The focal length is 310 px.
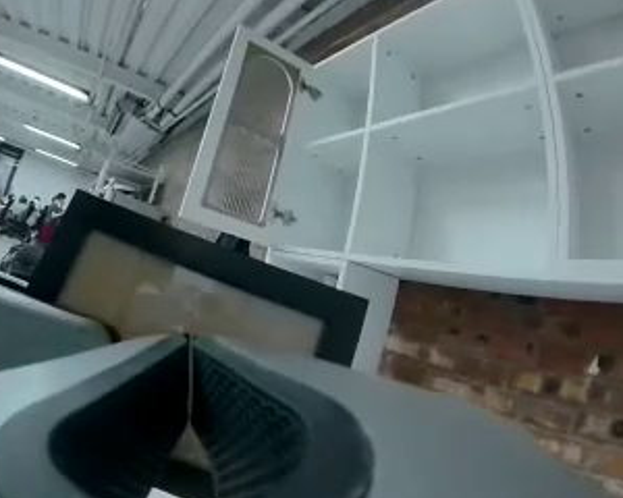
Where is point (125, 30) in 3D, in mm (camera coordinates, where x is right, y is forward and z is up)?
(-1537, 2001, 1946)

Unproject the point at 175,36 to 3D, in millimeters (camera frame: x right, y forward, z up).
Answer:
(-1057, 2101, 1814)

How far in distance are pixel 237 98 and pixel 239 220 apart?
366mm

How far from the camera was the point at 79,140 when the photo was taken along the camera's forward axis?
10.285 ft

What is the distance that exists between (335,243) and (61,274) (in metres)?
1.03

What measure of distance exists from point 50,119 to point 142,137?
137.8 cm

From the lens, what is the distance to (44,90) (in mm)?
2631

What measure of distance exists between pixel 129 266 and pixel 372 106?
0.80m

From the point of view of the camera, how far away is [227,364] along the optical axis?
3.76 inches

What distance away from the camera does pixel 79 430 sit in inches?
2.12

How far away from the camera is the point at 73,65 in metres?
2.24

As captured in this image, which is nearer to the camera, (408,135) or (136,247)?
(136,247)

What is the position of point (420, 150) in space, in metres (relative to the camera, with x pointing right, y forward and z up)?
(0.297, 0.836, 0.248)

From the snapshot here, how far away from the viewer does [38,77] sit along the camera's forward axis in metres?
2.29

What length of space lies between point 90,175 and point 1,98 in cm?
171.6

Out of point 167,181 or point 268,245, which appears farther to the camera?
point 167,181

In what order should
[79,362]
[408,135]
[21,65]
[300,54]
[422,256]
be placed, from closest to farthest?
[79,362]
[408,135]
[422,256]
[300,54]
[21,65]

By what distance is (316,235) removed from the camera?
1.06m

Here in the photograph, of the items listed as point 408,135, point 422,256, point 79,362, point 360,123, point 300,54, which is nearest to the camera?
point 79,362

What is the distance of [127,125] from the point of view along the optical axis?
3062mm

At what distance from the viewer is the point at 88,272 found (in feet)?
0.38

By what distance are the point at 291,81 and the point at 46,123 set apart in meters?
3.97

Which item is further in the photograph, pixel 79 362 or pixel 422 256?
pixel 422 256
